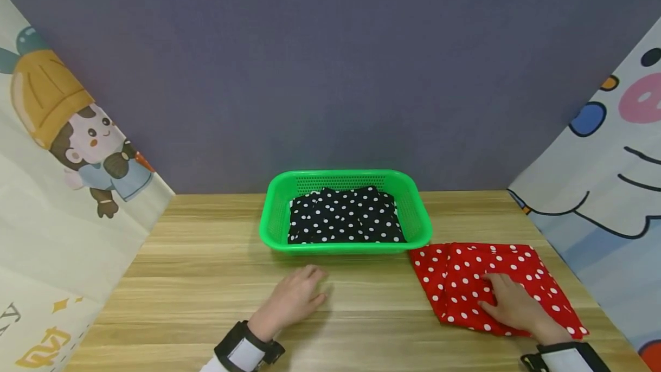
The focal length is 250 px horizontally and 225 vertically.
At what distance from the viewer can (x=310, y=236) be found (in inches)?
22.57

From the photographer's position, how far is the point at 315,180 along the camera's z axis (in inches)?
27.72

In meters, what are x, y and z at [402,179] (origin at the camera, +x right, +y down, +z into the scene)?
(0.183, -0.019, 0.647)

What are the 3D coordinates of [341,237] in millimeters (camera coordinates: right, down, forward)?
(23, 129, 570)

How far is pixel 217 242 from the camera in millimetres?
626

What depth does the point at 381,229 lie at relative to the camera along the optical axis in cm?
58.8

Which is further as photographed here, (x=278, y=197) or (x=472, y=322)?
(x=278, y=197)

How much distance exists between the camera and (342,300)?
515 mm

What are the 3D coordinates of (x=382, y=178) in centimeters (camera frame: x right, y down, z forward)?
(14.2, -2.3, 69.8)

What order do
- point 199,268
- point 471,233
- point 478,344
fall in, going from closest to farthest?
point 478,344 < point 199,268 < point 471,233

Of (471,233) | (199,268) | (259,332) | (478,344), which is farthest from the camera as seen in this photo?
(471,233)

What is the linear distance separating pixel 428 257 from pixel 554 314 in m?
0.24

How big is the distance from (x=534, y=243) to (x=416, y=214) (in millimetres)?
303

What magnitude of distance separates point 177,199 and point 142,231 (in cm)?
14.5

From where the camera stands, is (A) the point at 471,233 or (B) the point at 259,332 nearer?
(B) the point at 259,332

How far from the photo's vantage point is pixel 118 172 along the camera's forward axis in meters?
0.55

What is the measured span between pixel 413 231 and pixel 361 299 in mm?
205

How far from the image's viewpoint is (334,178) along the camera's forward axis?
2.306ft

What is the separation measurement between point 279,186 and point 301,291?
0.32m

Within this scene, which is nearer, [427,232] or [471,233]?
[427,232]

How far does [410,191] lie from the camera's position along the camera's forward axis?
2.057 feet

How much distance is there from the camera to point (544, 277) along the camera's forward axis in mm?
550

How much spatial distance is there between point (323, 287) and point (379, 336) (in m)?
0.14
